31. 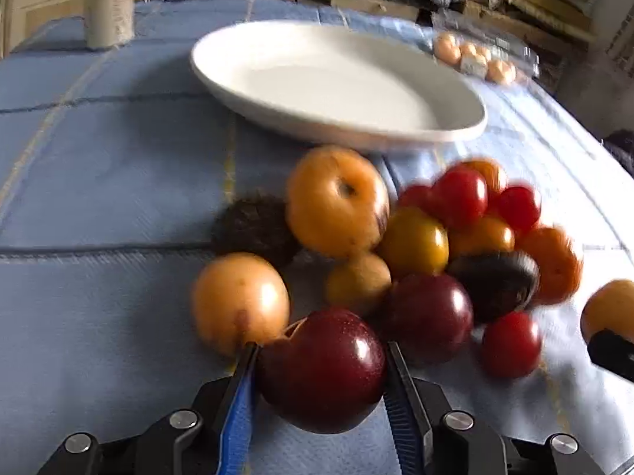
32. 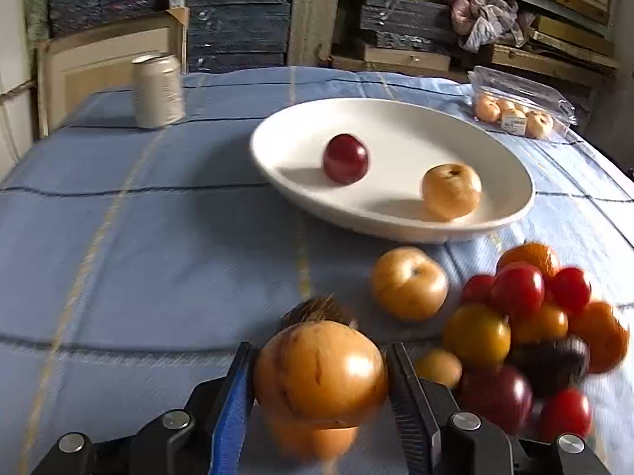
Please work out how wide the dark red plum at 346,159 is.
Roughly 1.5 inches

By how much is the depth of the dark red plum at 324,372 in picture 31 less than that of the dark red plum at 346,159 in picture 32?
7.2 inches

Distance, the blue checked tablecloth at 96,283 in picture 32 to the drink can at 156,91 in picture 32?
Roughly 10.5 inches

